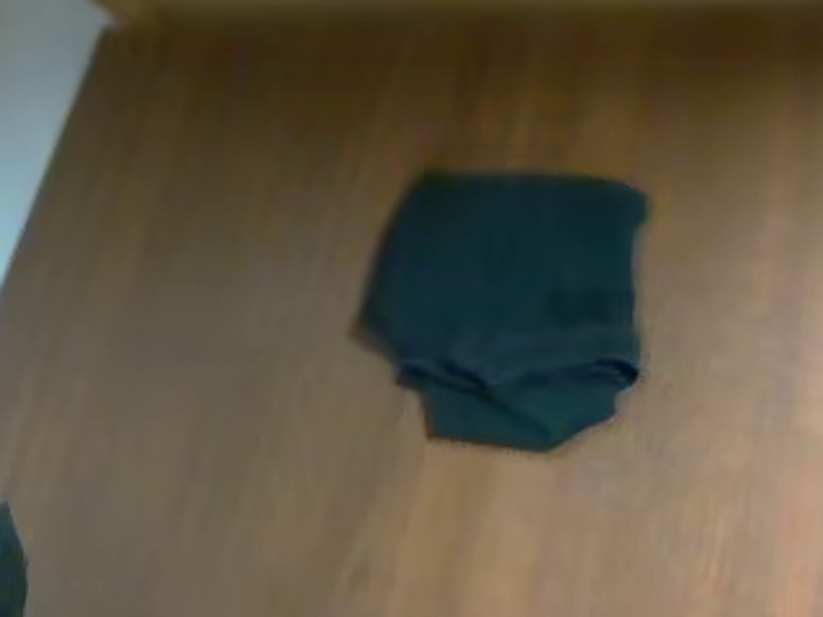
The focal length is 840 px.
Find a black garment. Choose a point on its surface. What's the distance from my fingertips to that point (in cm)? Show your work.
Where the fingertips would meet: at (415, 542), depth ~ 9.5 cm
Black garment: at (502, 294), depth ~ 47.1 cm
Ahead = object depth - fingertip depth = 47.1 - 9.5 = 37.6 cm
Right of the fingertips ~ 4.9 cm
Down from the fingertips ~ -0.2 cm
Total distance = sqrt(ahead**2 + right**2 + down**2) = sqrt(37.6**2 + 4.9**2 + (-0.2)**2) = 37.9 cm
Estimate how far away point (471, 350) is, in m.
0.46
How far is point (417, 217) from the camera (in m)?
0.51
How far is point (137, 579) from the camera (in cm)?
55.4
